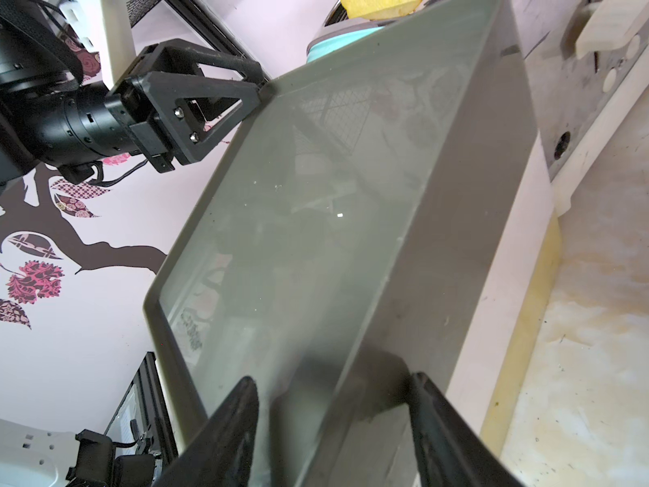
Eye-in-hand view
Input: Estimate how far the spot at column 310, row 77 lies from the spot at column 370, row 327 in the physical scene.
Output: roughly 16.7 centimetres
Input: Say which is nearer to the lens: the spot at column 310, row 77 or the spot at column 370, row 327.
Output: The closer one is the spot at column 370, row 327.
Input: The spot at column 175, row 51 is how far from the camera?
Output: About 23.2 centimetres from the camera.
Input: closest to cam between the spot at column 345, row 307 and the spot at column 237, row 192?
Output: The closer one is the spot at column 345, row 307.
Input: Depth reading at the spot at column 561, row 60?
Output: Maybe 17.0 centimetres.
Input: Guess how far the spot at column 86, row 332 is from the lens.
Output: Roughly 65.7 centimetres.
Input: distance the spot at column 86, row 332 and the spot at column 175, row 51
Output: About 69.5 centimetres.
